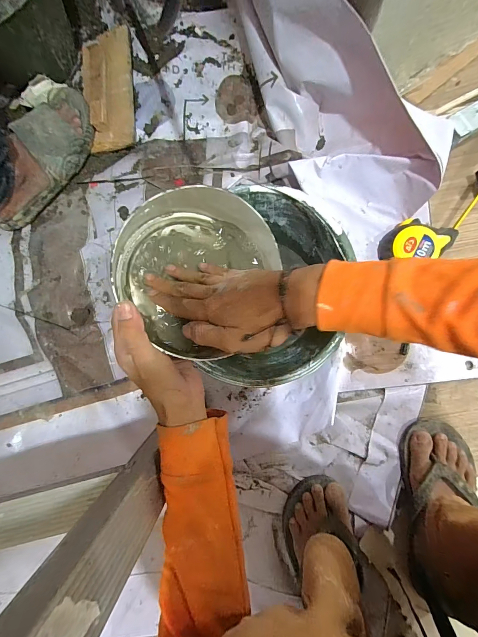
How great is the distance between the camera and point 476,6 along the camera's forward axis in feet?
1.503

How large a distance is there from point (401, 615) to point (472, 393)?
1.182ft

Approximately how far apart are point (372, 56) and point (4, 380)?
0.774 metres

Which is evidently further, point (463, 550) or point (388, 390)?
point (388, 390)

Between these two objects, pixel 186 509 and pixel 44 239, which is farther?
pixel 44 239

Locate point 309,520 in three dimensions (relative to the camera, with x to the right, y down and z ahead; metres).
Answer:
(0.110, 0.313, 0.478)

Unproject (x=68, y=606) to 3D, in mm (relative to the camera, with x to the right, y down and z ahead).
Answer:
(-101, 170, 182)

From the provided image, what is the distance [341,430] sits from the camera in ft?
1.669

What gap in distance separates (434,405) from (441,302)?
1.274 feet

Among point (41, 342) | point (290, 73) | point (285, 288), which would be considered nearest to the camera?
point (285, 288)

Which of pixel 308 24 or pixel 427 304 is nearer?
pixel 427 304

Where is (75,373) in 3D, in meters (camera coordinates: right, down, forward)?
(-0.293, 0.099, 0.552)

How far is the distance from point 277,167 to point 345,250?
0.229 meters

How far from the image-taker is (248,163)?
0.550 meters

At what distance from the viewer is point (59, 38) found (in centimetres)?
57.0

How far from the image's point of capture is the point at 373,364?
1.697 feet

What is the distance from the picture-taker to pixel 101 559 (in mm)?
217

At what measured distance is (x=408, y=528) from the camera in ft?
1.563

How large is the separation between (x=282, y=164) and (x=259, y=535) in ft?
1.991

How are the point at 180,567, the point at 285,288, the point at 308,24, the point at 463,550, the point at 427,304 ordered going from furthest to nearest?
the point at 308,24
the point at 463,550
the point at 180,567
the point at 285,288
the point at 427,304

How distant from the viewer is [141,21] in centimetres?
60.1

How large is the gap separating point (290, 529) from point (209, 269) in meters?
0.425

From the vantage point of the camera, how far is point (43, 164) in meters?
0.534
